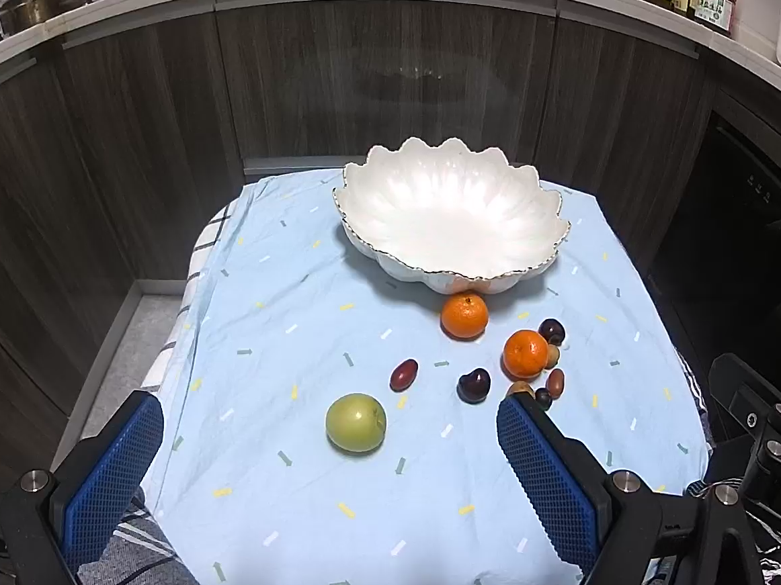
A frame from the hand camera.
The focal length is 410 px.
Input: Tell me how wide the green apple located at (355, 420) is. Use inches.
Output: Around 1.9in.
Input: What's the z-distance of the light blue cloth located at (429, 526) from the camera? Use inches.
Output: Around 10.6in.
